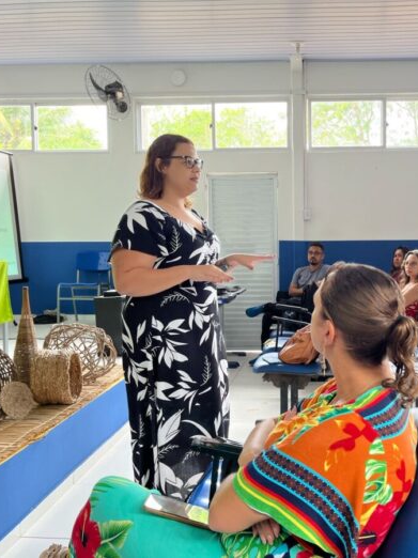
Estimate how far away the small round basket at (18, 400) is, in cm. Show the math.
Endpoints: (17, 381), (17, 419)
Actual size ≈ 17.7 cm
Apparent size = 419 - 381 = 38 px
Focal length ≈ 580 px
Distance from the camera = focal length · actual size / apparent size = 580 · 17.7 / 38 = 270.2 cm
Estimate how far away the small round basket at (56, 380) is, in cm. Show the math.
Endpoints: (56, 349), (56, 404)
Actual size ≈ 26.3 cm
Apparent size = 404 - 349 = 55 px
Distance from the camera = focal length · actual size / apparent size = 580 · 26.3 / 55 = 277.3 cm
